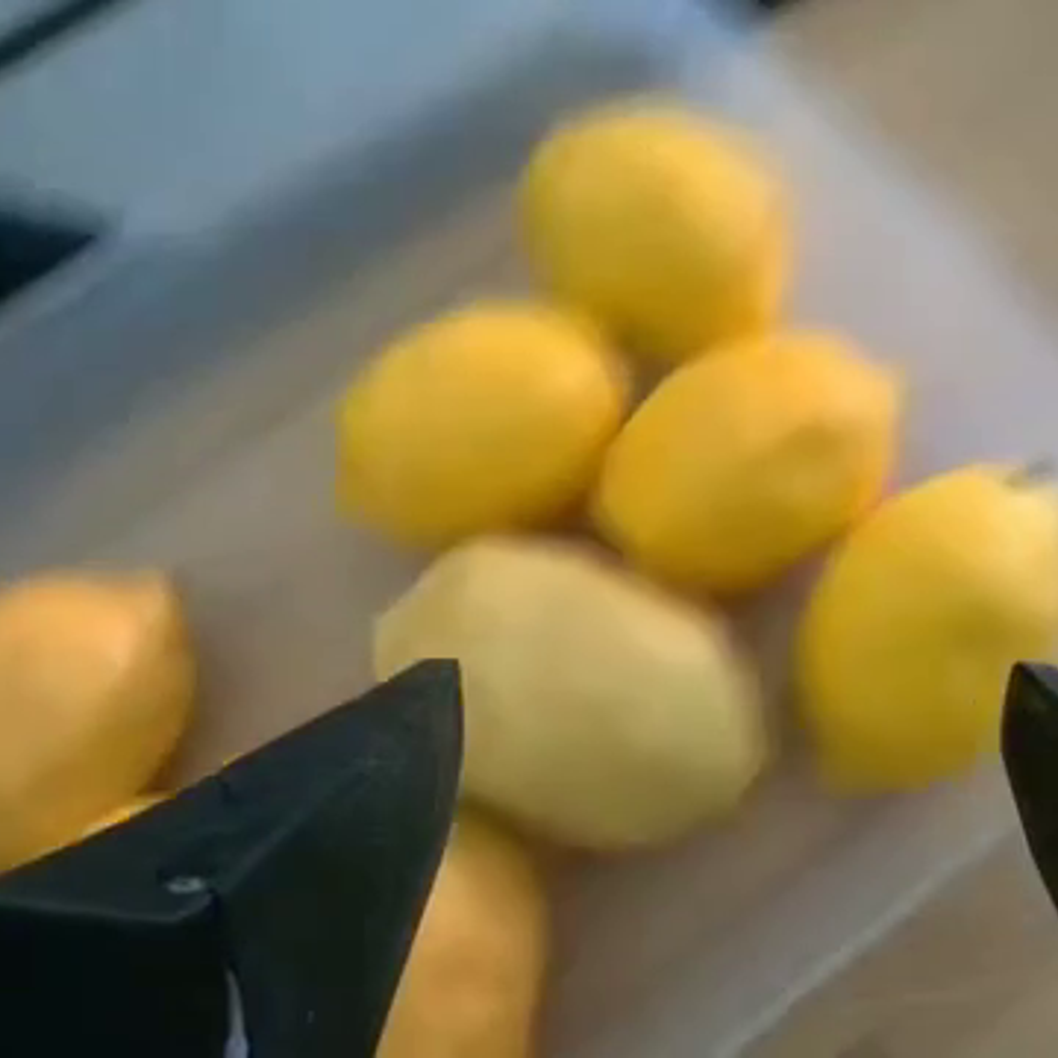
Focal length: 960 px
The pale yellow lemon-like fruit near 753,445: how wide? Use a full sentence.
Side to side, the width of the pale yellow lemon-like fruit near 753,445 is about 62 millimetres.
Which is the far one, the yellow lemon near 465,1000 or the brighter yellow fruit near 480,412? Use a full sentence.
Seen from the camera, of the yellow lemon near 465,1000 and the brighter yellow fruit near 480,412 the further one is the brighter yellow fruit.
